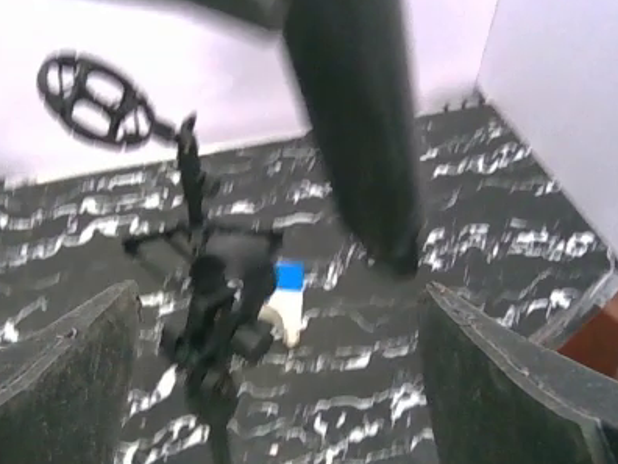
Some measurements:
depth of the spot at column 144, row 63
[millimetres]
About 743 millimetres

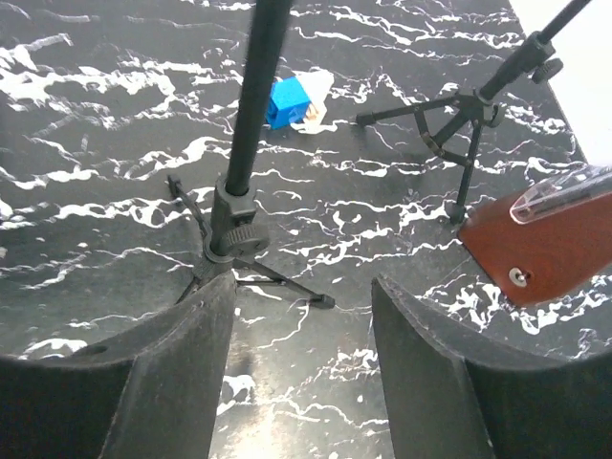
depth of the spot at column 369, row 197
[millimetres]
About 393 millimetres

